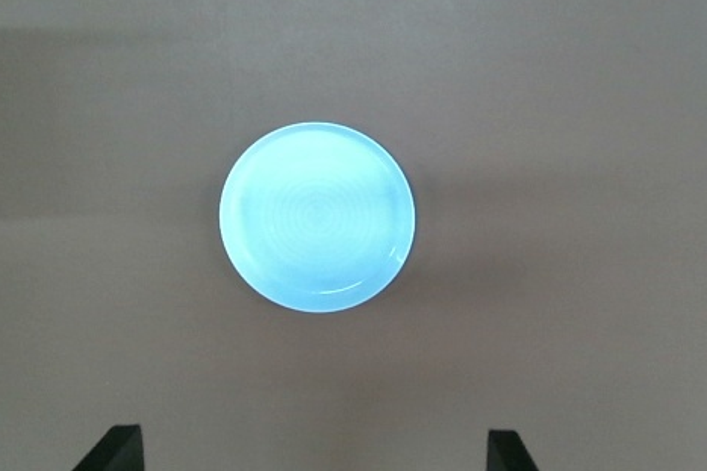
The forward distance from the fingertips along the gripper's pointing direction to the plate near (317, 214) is 41 centimeters.
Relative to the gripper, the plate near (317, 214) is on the left.
